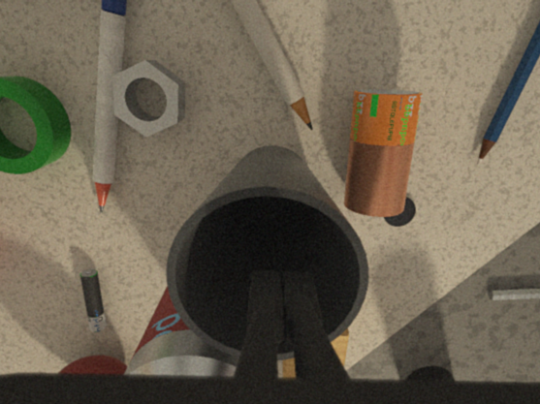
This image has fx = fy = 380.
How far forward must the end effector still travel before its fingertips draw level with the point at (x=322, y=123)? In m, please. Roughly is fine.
0.10 meters
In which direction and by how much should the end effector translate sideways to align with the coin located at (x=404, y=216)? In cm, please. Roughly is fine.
8 centimeters right
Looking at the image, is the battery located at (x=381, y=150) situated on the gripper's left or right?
right
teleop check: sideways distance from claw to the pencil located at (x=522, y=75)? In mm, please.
125 millimeters right
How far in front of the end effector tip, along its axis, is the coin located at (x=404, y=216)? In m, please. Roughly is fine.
0.10 meters
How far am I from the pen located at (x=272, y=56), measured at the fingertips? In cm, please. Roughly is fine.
12 centimeters
